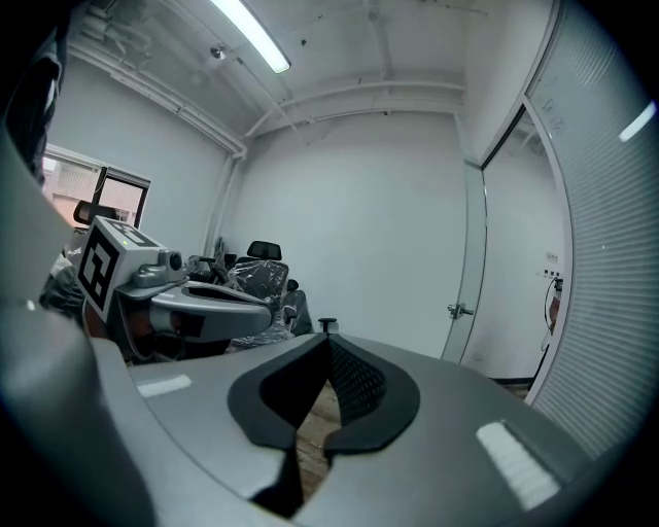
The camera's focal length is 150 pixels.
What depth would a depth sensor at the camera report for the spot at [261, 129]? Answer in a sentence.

I'd say 2.14 meters.

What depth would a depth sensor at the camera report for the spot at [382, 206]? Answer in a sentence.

I'd say 1.57 meters.

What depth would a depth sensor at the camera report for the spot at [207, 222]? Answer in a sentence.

I'd say 2.04 meters.

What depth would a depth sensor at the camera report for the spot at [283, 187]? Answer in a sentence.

I'd say 2.07 meters.

